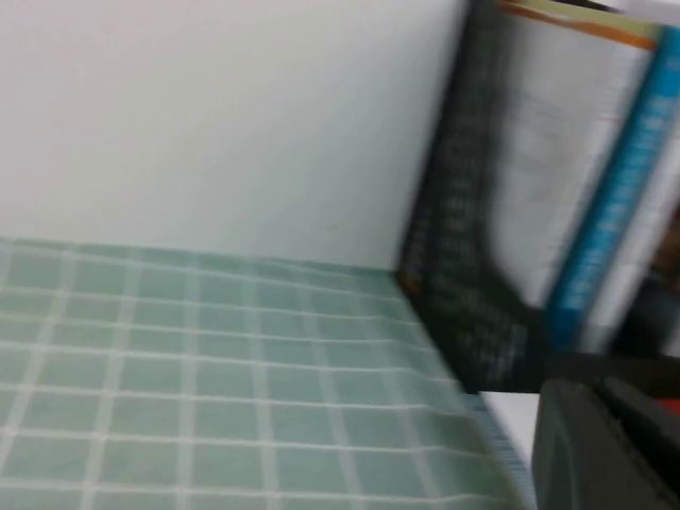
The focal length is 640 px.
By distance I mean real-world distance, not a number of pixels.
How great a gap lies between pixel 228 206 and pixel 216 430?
244mm

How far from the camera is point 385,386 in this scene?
0.481m

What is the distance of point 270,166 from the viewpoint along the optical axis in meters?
0.582

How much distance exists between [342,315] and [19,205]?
0.287m

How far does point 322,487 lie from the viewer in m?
0.381

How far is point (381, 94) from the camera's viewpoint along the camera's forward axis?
0.576 m

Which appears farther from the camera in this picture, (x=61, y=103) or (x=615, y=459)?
(x=61, y=103)

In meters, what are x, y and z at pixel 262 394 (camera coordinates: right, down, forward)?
(-0.054, 0.092, 0.446)

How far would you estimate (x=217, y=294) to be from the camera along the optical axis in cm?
54.9

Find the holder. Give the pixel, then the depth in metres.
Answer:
(468, 267), 0.507 metres

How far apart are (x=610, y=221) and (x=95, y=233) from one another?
0.420 metres

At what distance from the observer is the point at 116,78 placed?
1.701 ft

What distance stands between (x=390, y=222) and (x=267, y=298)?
15.4 centimetres

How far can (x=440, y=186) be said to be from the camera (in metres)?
0.569

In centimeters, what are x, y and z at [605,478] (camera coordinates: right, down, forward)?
(3.2, 2.7, 8.0)

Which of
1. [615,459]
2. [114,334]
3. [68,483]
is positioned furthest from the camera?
[114,334]

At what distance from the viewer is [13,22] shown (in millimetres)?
484
